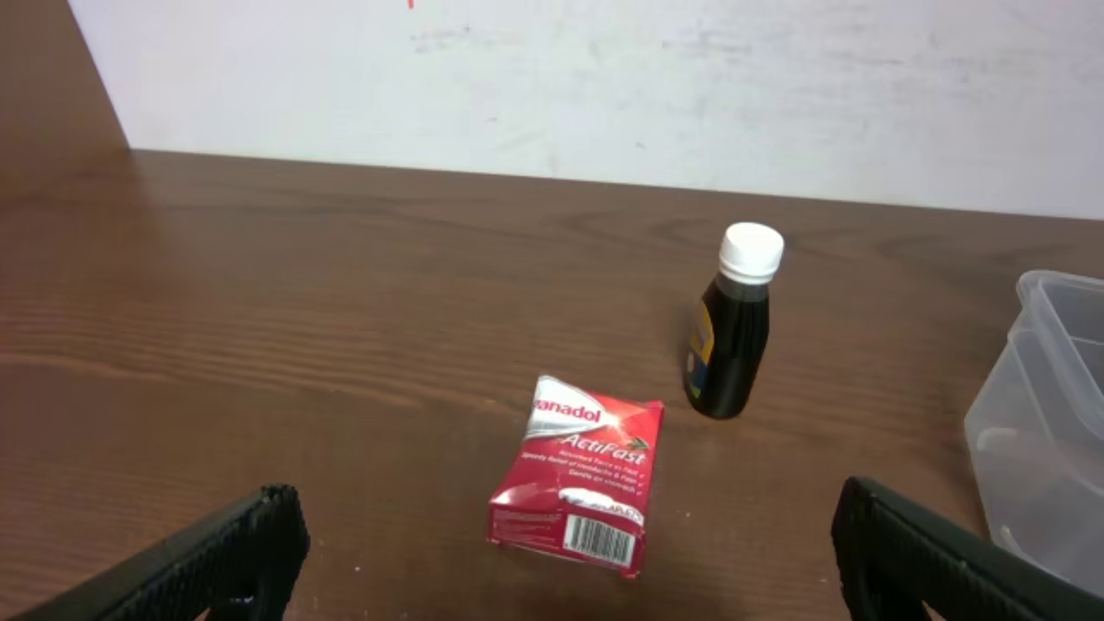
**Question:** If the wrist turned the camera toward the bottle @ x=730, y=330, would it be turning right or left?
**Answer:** right

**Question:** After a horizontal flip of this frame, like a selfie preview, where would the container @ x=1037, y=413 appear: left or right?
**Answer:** left

